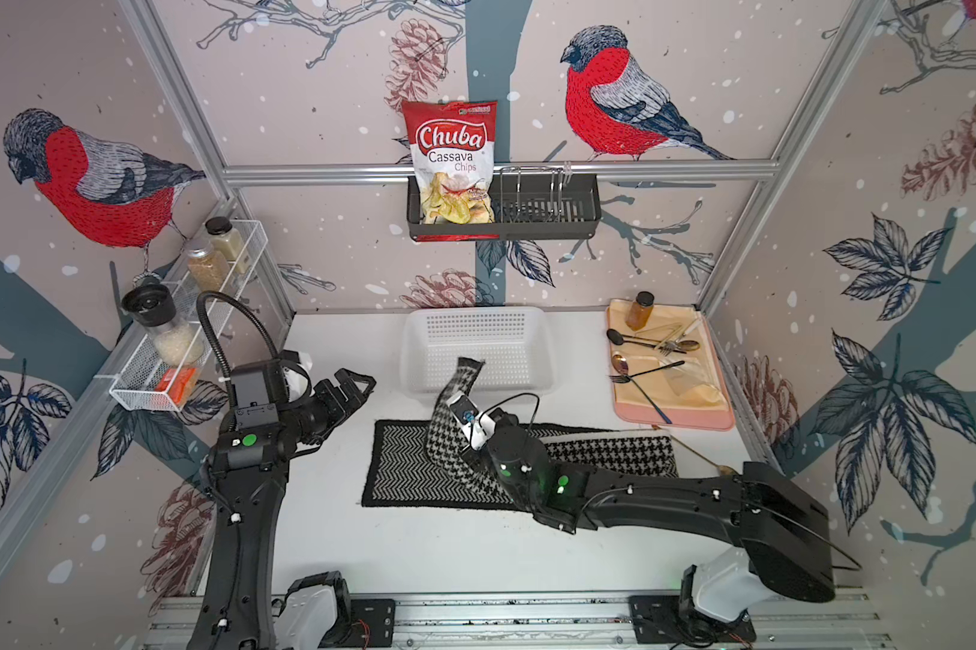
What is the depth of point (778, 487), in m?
0.46
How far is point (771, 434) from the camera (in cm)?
100.9
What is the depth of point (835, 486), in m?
0.83
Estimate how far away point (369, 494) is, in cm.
89.4
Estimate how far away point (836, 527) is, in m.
0.83
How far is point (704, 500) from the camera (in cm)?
47.7
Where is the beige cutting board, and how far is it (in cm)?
(672, 360), 110.9 cm
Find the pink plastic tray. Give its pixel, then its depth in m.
(674, 375), 1.079 m
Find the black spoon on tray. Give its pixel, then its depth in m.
(615, 336), 1.153 m
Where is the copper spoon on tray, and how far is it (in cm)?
(618, 362), 108.9 cm
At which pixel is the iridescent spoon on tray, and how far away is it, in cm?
(684, 343), 113.7 cm
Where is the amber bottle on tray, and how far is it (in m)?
(638, 314), 1.146 m
